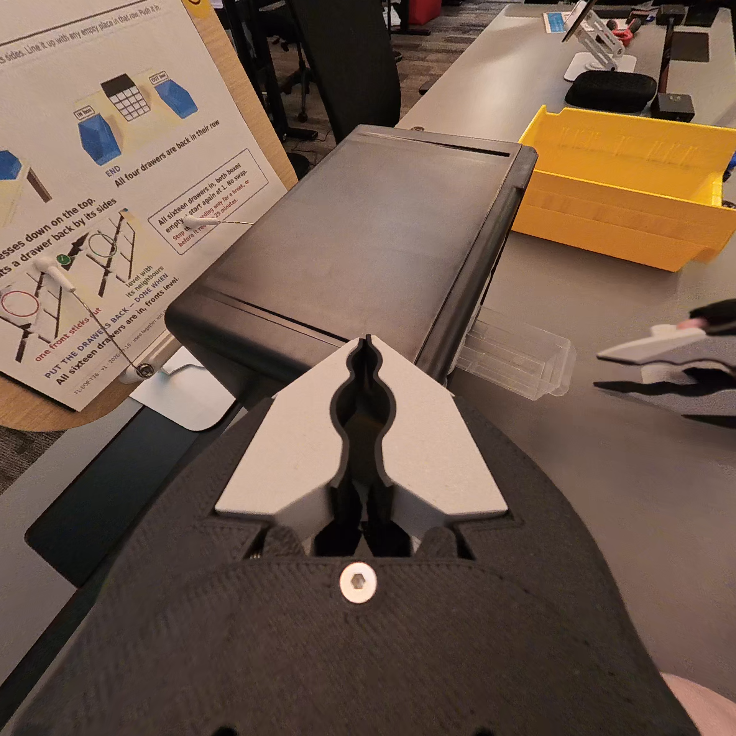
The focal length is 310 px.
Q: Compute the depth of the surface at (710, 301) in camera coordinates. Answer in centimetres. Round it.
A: Approximately 42 cm.
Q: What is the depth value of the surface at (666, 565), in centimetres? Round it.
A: 27 cm or so.
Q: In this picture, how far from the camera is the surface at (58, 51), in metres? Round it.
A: The depth is 0.19 m.
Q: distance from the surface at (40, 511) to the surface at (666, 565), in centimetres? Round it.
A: Straight line: 62 cm.
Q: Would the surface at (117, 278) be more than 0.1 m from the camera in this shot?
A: yep
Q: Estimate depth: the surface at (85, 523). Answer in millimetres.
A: The depth is 322 mm.
